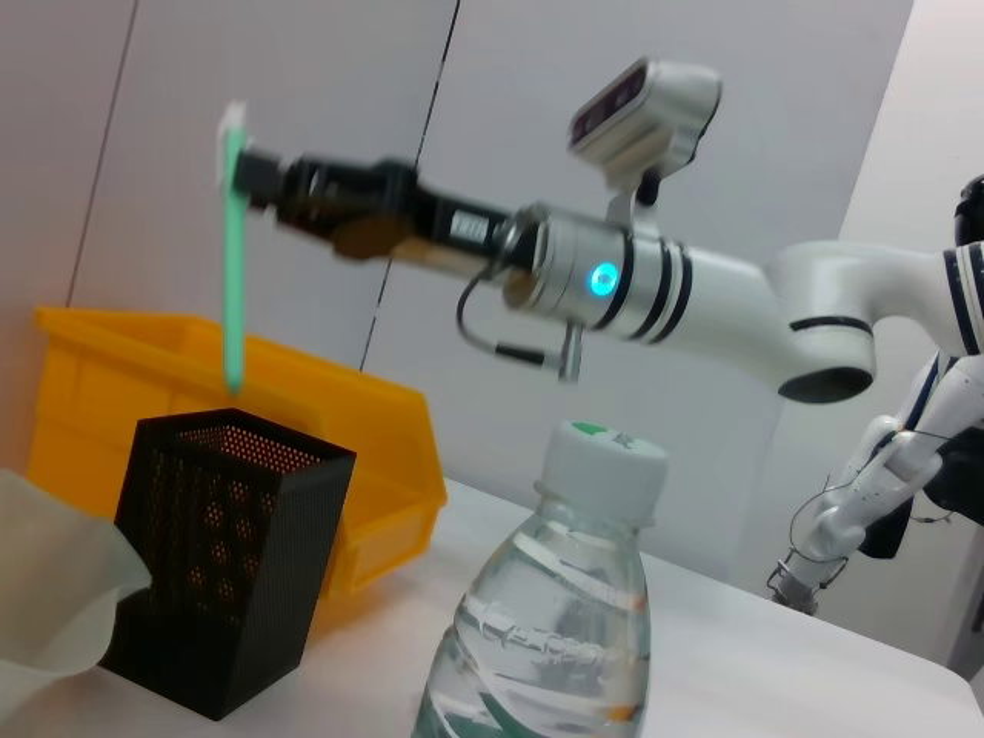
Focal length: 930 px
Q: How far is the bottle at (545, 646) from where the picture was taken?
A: Maybe 23.1 cm.
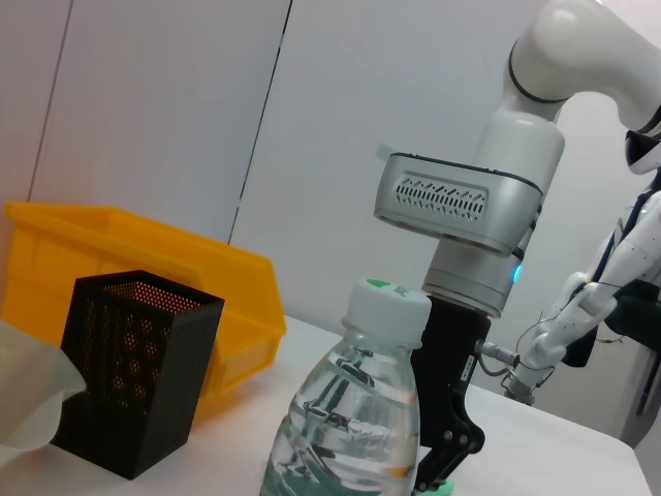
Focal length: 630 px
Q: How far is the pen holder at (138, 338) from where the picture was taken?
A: Maybe 38.6 cm.
